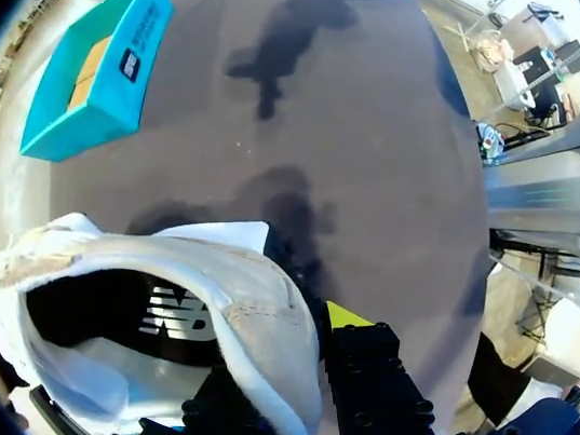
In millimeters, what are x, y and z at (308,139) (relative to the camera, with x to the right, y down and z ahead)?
(26, -116, 326)

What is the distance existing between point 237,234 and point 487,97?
6.875 feet

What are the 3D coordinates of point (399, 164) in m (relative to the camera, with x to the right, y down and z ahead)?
(0.173, -0.085, 0.328)

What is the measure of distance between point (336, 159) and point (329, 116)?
72 mm

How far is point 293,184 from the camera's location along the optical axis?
1.070 ft

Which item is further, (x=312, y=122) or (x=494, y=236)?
(x=494, y=236)

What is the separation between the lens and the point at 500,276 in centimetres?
112.5

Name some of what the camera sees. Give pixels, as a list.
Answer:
- padded collar [273, 341]

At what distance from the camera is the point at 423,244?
0.33m

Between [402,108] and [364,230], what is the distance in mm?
224

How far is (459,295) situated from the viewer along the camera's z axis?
0.33 metres

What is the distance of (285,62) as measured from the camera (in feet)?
1.07

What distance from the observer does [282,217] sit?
1.069 feet

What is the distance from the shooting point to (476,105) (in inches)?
43.51

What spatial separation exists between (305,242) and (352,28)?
0.42 meters

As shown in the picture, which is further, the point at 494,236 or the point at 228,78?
the point at 494,236

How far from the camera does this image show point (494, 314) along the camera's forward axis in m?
1.13

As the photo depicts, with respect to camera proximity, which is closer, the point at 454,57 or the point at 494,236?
the point at 494,236
